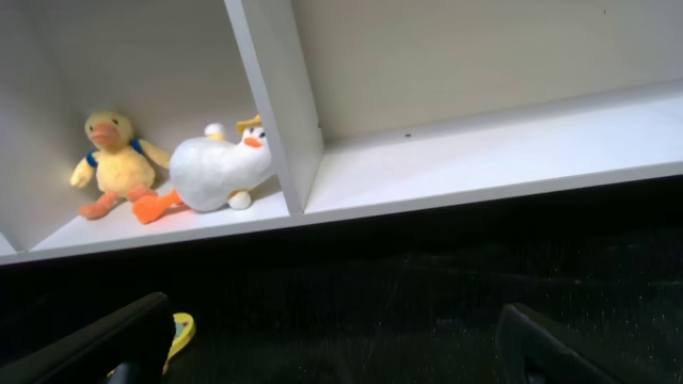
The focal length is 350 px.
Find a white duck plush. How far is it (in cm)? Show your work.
Position in the image: (219, 172)
Edge pixels: (193, 138), (207, 210)
Apparent size = √((207 − 193)² + (210 − 138)²) = 73 px
Physical size ≈ 7.4 cm
Distance = focal length × physical size ÷ apparent size = 350 × 7.4 ÷ 73 = 35.5 cm
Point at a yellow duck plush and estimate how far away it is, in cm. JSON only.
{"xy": [108, 160], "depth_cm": 42.3}
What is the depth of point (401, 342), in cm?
28.2
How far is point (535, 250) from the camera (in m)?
0.340
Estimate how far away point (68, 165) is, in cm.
43.0
